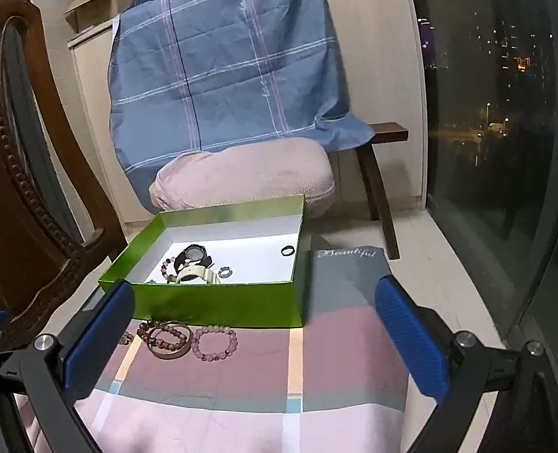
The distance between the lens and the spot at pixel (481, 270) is 79.0 cm.
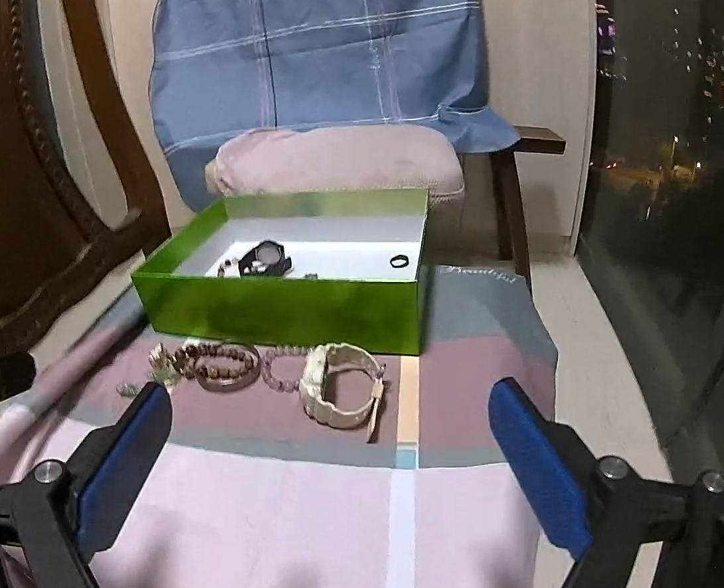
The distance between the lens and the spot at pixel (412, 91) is 99.1 cm.
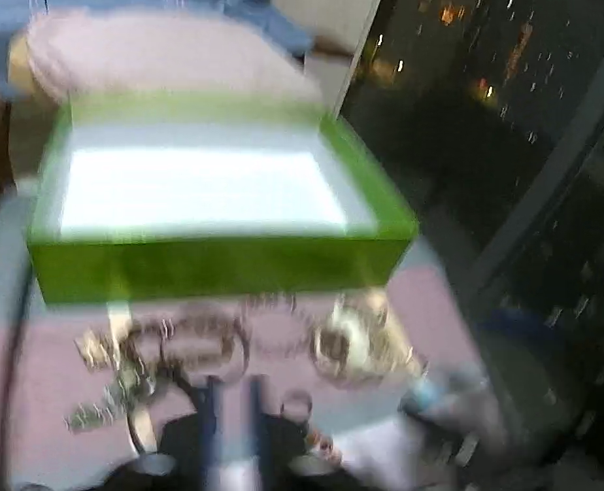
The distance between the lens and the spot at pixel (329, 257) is 28.5 cm.
